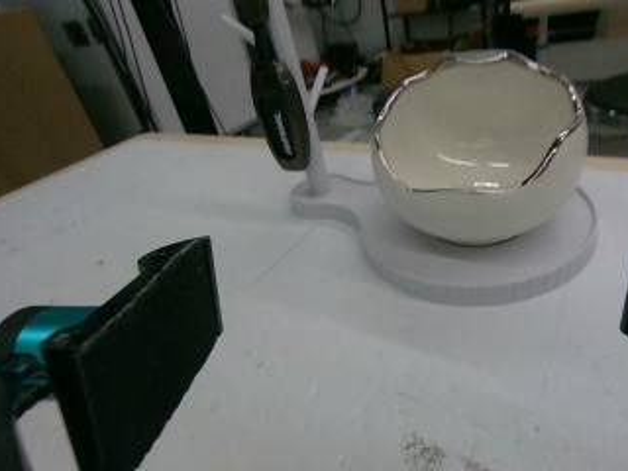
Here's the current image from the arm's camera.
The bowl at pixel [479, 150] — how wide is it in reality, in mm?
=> ~123mm
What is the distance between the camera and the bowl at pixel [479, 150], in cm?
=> ~32.1cm
